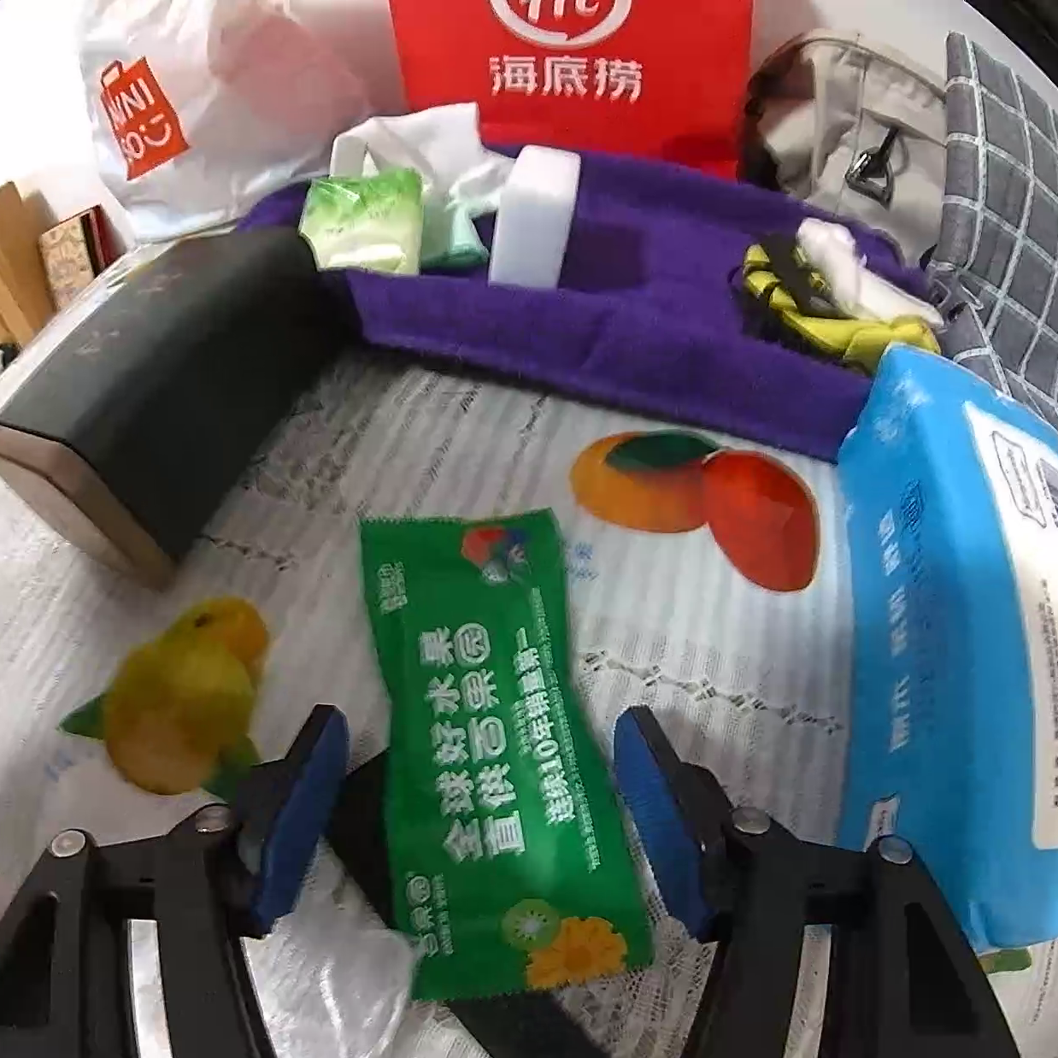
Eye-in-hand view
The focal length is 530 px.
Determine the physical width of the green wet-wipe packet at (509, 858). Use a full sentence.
The physical width of the green wet-wipe packet at (509, 858) comes out to 48 mm.
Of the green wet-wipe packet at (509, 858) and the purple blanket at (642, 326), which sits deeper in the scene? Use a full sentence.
In terms of distance to the camera, between the green wet-wipe packet at (509, 858) and the purple blanket at (642, 326) the larger belongs to the purple blanket.
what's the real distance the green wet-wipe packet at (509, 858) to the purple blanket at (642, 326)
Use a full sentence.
As the crow flies, the green wet-wipe packet at (509, 858) to the purple blanket at (642, 326) is 151 mm.
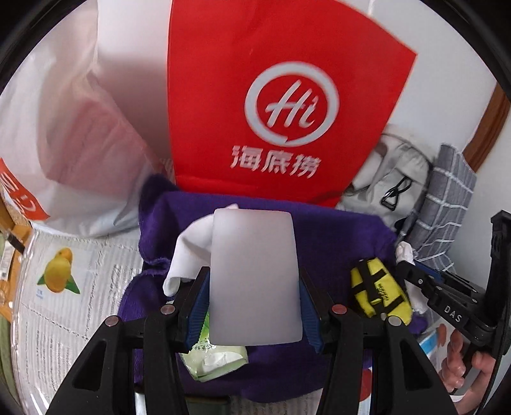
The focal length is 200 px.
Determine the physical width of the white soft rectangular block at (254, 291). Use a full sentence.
The physical width of the white soft rectangular block at (254, 291) comes out to 52 mm.
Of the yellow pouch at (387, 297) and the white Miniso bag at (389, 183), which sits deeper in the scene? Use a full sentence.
In terms of distance to the camera, between the yellow pouch at (387, 297) and the white Miniso bag at (389, 183) the larger belongs to the white Miniso bag.
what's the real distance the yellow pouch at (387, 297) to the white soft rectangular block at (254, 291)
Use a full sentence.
As the crow flies, the yellow pouch at (387, 297) to the white soft rectangular block at (254, 291) is 201 mm.
